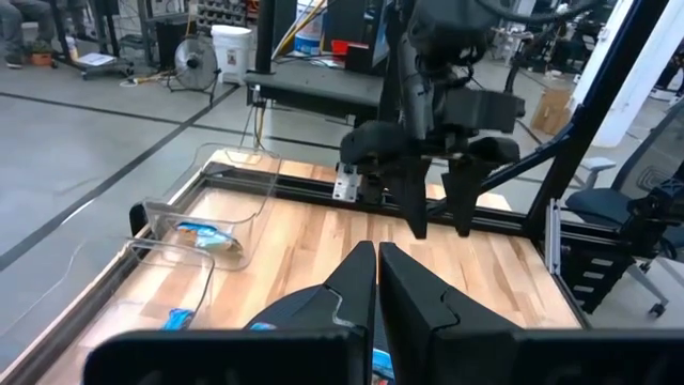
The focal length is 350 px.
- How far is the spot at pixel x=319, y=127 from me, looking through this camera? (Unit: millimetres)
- Around 3450 millimetres.
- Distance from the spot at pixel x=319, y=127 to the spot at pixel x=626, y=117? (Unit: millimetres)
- Around 3103 millimetres.
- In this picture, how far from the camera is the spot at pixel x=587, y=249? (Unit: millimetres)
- Around 748 millimetres.
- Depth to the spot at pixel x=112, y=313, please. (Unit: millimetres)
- Around 461 millimetres.
